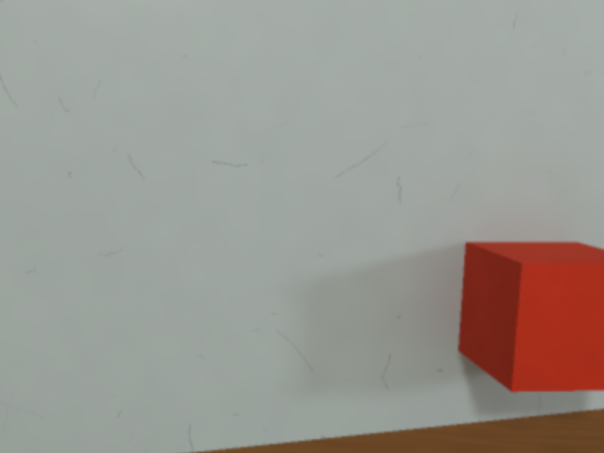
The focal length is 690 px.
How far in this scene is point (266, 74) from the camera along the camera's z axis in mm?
252

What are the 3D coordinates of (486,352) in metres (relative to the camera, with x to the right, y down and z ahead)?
(0.064, 0.045, 0.256)

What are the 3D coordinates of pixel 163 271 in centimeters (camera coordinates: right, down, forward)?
(-5.2, 1.7, 25.4)

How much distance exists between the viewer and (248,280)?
261mm

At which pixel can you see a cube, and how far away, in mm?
(554, 315), 237 mm

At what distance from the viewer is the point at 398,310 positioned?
10.77 inches

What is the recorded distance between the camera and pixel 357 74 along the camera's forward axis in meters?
0.258

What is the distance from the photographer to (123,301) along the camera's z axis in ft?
0.830

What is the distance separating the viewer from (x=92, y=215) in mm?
247

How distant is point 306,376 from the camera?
0.270 metres

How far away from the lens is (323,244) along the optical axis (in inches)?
10.41
